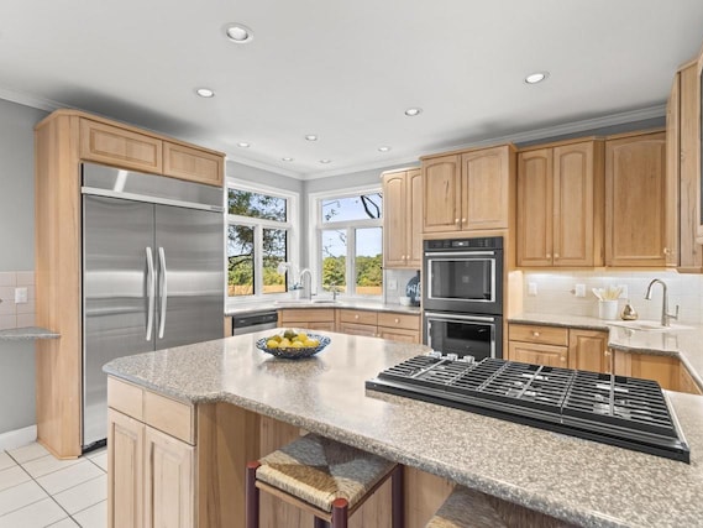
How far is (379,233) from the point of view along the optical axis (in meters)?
5.03

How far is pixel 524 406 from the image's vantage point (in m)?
1.17

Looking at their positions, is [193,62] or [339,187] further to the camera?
[339,187]

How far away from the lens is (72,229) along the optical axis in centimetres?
281

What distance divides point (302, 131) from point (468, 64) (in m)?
1.73

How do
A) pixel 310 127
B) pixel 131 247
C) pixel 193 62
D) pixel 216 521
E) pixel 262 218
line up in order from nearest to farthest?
pixel 216 521
pixel 193 62
pixel 131 247
pixel 310 127
pixel 262 218

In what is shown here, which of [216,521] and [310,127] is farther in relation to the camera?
[310,127]

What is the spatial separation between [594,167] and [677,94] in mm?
1097

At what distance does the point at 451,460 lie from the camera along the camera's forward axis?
3.12 ft

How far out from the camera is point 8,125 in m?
2.94

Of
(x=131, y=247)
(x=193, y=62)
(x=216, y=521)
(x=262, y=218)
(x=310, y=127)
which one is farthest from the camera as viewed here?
(x=262, y=218)

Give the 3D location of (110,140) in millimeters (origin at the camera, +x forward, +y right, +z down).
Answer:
(2993, -1776, -912)

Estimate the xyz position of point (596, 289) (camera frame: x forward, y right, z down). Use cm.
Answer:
(355, 216, 23)

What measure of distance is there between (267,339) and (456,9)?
1.90 metres

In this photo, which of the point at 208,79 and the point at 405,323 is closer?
the point at 208,79

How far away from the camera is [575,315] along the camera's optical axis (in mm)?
3636

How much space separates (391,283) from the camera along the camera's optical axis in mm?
4817

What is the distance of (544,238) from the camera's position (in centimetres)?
353

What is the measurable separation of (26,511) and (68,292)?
51.4 inches

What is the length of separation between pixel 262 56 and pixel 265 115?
973 millimetres

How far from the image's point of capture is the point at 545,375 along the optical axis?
1460mm

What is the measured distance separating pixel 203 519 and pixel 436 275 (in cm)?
284

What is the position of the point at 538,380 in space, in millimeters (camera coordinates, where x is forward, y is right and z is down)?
(1396, 648, 403)
